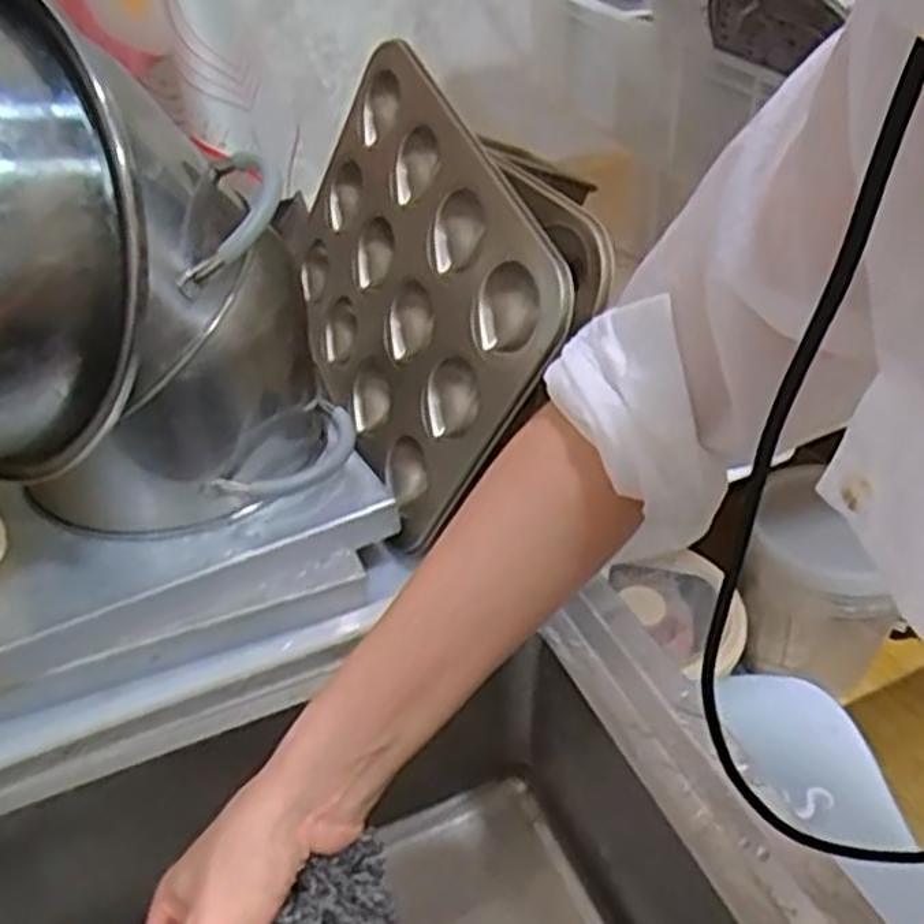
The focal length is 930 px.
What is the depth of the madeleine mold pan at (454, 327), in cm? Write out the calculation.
Opposite edges: (386, 43), (421, 549)
Real size ≈ 38.7 cm
Size in the image = √((421 − 386)² + (549 − 43)²) = 507 px
Depth = focal length × real size / size in the image = 930 × 38.7 / 507 = 71.0 cm
